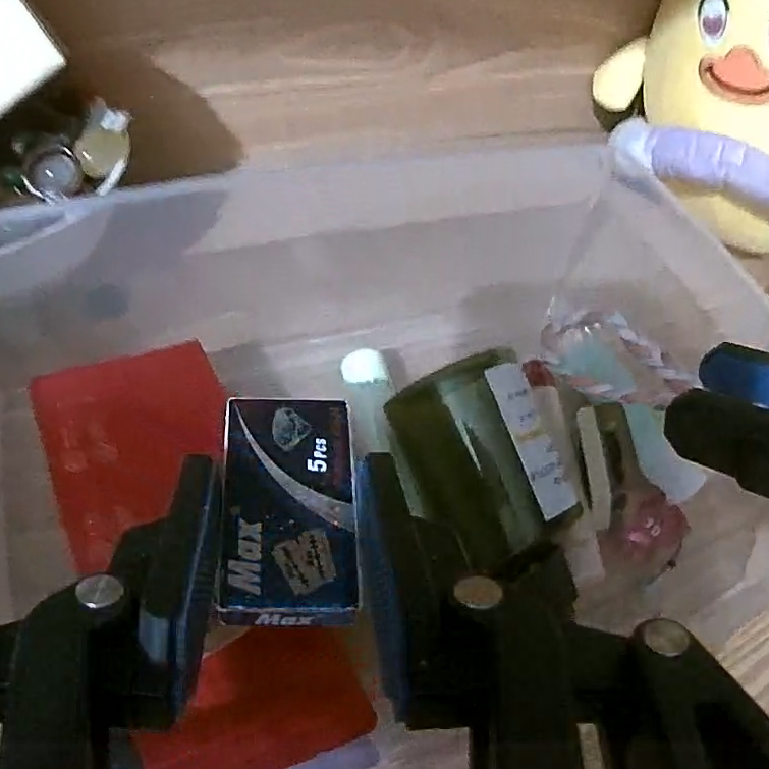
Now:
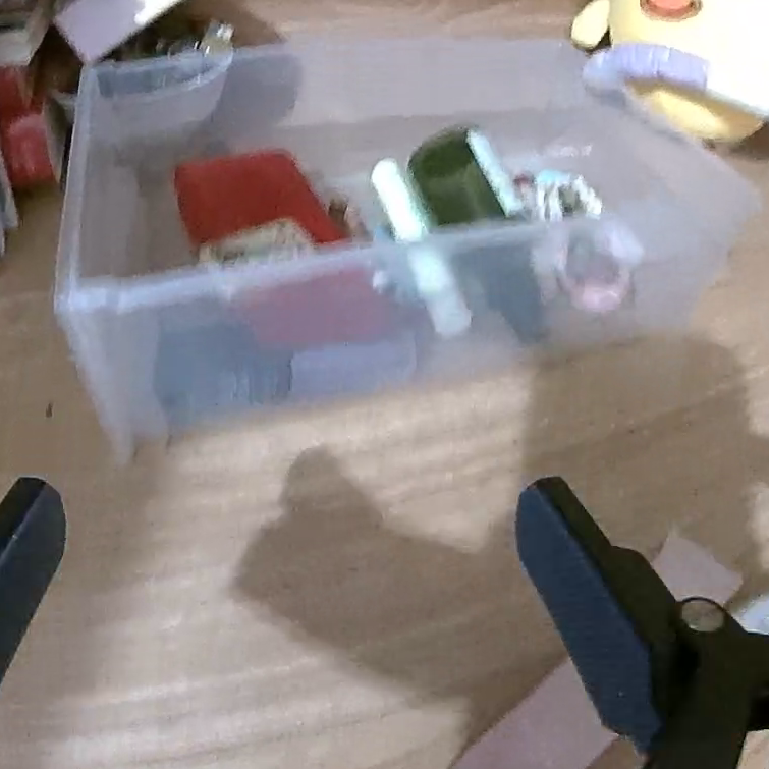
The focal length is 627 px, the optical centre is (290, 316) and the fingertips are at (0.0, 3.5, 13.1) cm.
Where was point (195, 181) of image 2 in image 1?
[56, 405]
